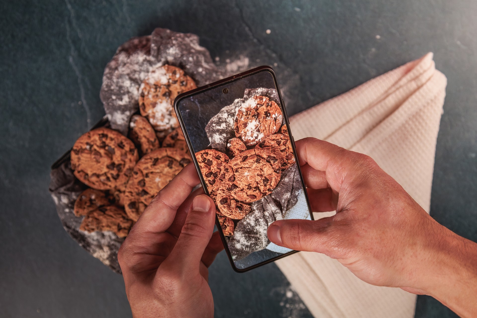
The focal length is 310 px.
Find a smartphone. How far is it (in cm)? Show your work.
Pixel: (245, 160)
Endpoints: (228, 77), (265, 262)
Size in the image = √((265 - 228)² + (262 - 77)²) = 189 px
Physical size ≈ 14.7 cm
Distance from the camera = focal length · physical size / size in the image = 310 · 14.7 / 189 = 24.1 cm
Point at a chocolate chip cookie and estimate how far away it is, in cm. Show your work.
Pixel: (162, 97)
Endpoints: (158, 135), (170, 65)
Size in the image = √((170 - 158)² + (135 - 65)²) = 71 px
Physical size ≈ 7.2 cm
Distance from the camera = focal length · physical size / size in the image = 310 · 7.2 / 71 = 31.4 cm
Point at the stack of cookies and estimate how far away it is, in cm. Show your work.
Pixel: (132, 156)
Endpoints: (88, 232), (183, 72)
Size in the image = √((183 - 88)² + (232 - 72)²) = 186 px
Physical size ≈ 19.1 cm
Distance from the camera = focal length · physical size / size in the image = 310 · 19.1 / 186 = 31.8 cm
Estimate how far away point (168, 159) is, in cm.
30.6
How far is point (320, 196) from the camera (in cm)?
29.2
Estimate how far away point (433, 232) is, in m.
0.228
